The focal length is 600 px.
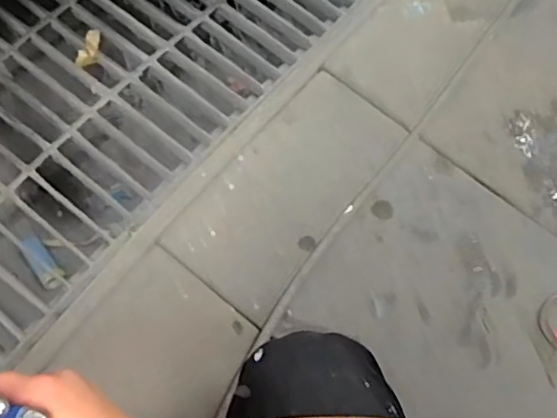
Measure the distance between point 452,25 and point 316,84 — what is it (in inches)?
11.34

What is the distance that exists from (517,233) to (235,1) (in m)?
0.625

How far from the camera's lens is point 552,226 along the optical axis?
913 millimetres

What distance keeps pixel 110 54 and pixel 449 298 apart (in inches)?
26.98

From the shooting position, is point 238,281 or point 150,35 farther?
point 150,35

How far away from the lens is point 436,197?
916 mm

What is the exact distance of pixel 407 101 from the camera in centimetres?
98.5

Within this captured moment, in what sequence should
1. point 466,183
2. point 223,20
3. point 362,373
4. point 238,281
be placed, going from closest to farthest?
point 362,373, point 238,281, point 466,183, point 223,20

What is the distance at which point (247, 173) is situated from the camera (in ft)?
3.007

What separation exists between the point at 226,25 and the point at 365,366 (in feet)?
2.430

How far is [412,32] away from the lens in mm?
1060

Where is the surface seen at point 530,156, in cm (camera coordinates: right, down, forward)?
(40.6, -8.5, 96.6)

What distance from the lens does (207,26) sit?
104.5cm

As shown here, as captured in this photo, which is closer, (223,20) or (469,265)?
(469,265)

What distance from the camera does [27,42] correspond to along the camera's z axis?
3.303ft

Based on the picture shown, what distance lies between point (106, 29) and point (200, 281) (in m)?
0.485

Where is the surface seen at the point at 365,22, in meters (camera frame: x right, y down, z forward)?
(0.153, -0.329, 1.059)

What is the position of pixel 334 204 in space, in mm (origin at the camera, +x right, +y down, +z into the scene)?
(84, -7, 904)

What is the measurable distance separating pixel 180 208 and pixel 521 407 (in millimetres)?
543

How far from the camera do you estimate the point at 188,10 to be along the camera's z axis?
1.081m

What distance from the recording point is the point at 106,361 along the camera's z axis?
0.811 m

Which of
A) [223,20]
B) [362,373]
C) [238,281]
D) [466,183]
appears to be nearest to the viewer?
[362,373]

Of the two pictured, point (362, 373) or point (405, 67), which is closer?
point (362, 373)
